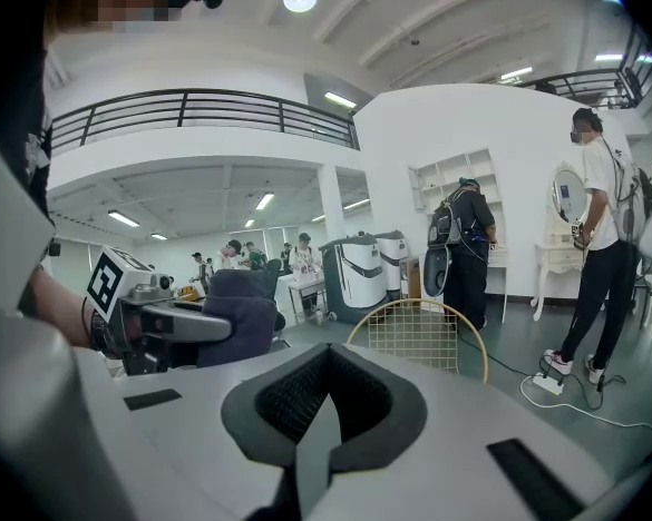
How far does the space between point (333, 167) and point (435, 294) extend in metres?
2.610

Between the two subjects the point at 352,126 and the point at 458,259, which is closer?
the point at 458,259

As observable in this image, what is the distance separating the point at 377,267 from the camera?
6.814 ft

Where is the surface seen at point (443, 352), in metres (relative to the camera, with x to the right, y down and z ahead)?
(1.008, 0.794, 1.168)

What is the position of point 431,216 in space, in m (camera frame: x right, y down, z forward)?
(1.511, -0.636, 2.138)

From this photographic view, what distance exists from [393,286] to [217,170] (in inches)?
139.74

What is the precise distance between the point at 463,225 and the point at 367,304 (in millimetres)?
1309

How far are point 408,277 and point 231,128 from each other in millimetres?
3235

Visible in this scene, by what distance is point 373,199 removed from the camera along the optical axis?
3145 mm

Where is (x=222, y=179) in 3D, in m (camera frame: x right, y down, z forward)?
(-2.051, -1.602, 2.870)

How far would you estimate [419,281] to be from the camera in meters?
2.146

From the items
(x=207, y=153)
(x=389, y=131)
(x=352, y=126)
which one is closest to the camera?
(x=207, y=153)

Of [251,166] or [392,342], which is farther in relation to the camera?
[251,166]

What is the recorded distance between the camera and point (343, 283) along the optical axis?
205.4 centimetres

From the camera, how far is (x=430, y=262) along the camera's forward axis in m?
1.438

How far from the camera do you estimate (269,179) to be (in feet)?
11.593

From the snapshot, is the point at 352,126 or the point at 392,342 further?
the point at 352,126

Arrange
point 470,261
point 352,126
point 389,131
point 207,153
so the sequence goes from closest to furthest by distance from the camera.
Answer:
point 470,261 → point 207,153 → point 389,131 → point 352,126

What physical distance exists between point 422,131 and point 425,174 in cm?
67.0

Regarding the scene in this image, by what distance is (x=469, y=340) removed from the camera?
1.173m

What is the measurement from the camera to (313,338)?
6.034ft

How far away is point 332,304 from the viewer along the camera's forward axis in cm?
223.5

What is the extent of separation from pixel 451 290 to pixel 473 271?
0.316 metres
